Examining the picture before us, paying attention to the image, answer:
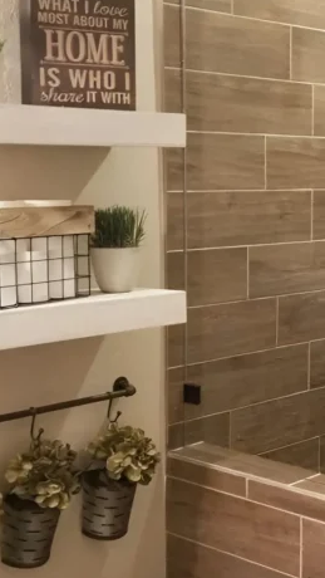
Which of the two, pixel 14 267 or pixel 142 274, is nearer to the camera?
pixel 14 267

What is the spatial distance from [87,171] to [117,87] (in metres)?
0.25

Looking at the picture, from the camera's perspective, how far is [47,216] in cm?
190

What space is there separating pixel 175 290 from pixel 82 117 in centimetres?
54

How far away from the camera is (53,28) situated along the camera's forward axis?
80.4 inches

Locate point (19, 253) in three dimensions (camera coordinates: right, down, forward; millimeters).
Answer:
(-273, -68, 1879)

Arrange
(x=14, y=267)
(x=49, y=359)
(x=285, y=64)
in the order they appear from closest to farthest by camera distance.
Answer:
(x=14, y=267) < (x=49, y=359) < (x=285, y=64)

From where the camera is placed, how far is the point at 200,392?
2.54 meters

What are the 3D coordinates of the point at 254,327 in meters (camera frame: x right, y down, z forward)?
(0.25, 0.11, 2.66)

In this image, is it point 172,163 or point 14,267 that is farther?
point 172,163

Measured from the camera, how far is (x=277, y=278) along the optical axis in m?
2.72

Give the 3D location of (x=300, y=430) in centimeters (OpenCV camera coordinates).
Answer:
(40, 41, 279)

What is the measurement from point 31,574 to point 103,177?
939 mm

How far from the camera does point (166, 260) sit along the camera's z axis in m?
2.49

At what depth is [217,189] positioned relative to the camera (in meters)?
2.55

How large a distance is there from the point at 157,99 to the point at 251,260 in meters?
0.52

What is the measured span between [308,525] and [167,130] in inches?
36.7

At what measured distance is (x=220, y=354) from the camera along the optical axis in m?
2.59

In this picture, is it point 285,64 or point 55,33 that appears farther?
point 285,64

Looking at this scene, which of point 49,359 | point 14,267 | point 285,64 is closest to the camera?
point 14,267

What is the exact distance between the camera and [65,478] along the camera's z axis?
2158 mm

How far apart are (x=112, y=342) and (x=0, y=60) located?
748 mm

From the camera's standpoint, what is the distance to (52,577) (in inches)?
89.9
